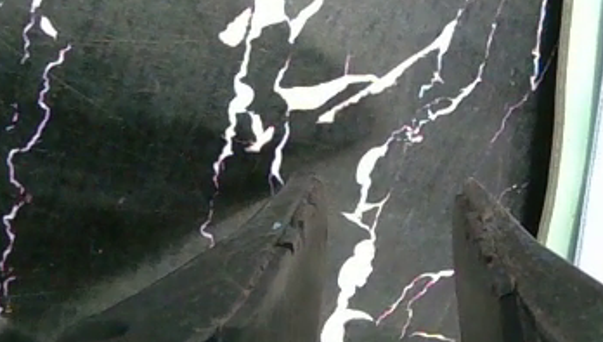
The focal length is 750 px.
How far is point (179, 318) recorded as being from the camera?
8.3cm

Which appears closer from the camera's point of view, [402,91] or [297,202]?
[297,202]

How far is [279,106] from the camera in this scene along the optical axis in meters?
0.15

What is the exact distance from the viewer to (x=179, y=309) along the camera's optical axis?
8.6 cm

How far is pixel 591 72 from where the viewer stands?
0.577 feet

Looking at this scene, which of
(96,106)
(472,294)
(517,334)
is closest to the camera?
(517,334)

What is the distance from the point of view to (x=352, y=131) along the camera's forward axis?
0.522 feet

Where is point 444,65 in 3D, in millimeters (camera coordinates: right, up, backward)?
(32, 23, -163)

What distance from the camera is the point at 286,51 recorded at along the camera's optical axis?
14.4 centimetres

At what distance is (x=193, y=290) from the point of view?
0.09 metres

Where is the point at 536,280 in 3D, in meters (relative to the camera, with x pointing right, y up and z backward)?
(0.029, -0.013, -0.091)

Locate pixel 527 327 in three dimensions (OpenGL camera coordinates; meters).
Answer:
(0.023, -0.016, -0.076)

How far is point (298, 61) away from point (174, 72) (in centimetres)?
2.4

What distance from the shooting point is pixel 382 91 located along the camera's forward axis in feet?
0.52

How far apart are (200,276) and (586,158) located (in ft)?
0.41

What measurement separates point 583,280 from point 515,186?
0.10 metres

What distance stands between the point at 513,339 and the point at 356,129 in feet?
0.29

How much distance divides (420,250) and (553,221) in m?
0.04

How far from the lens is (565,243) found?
0.641 ft

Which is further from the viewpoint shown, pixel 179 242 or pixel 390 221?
pixel 390 221

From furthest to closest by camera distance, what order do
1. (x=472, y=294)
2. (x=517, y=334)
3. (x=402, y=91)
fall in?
(x=402, y=91)
(x=472, y=294)
(x=517, y=334)
